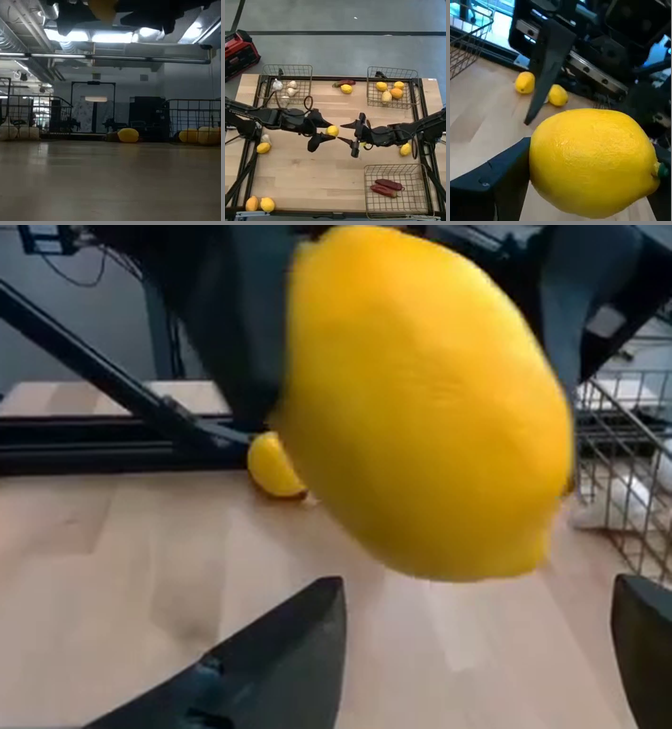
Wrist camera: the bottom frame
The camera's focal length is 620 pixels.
Work out whether, in its camera frame, the gripper shifts up or down to point straight at the lemon at x=424, y=405.
up
From the jaws, how far left or right is the lemon at x=424, y=405? No need to be exact.
left: 9mm
Camera distance of the lemon at x=424, y=405? No need to be exact.
88mm
